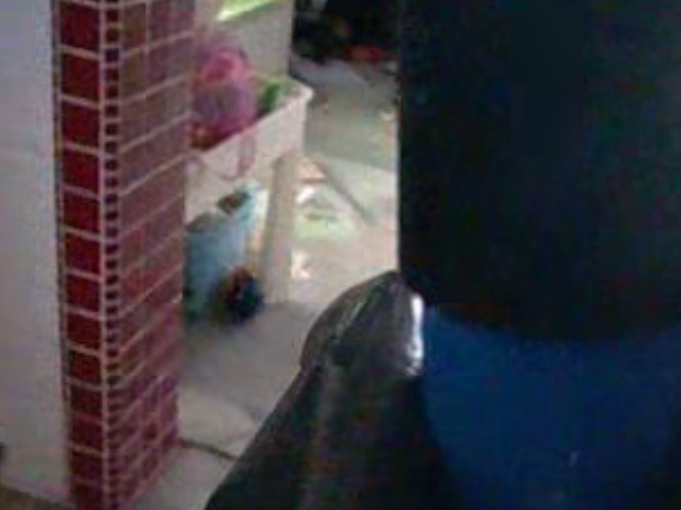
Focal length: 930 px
the spot at pixel (92,497) z-depth	116.1 cm
the spot at pixel (153,438)-the spot at pixel (383,399) closer to camera	The spot at pixel (383,399)
depth of the spot at pixel (675,344)	6.3 cm
